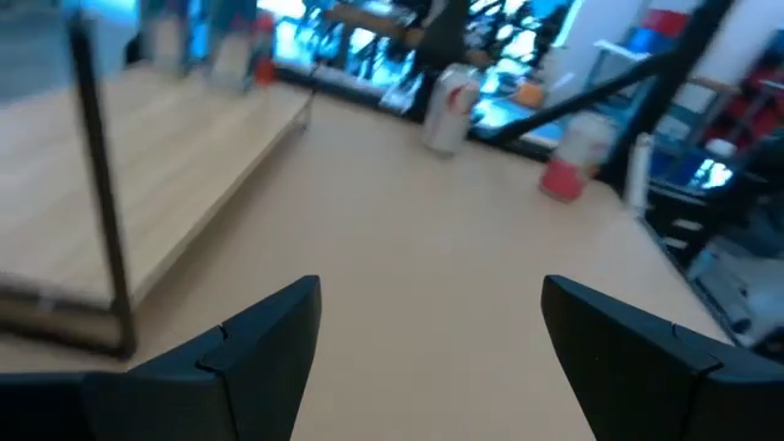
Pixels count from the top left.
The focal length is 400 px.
The white can at x=456, y=93 less wide than 4 cm? Return JSON. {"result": false}
How long is it, the white can at x=456, y=93 in centimetres? Return JSON. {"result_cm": 12.8}
How wide is the silver-and-red can at x=578, y=158, for grasping purposes in centimetres? Return JSON. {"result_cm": 6.2}
How long is the silver-and-red can at x=578, y=158 in reality in centimetres? Return JSON. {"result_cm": 12.7}
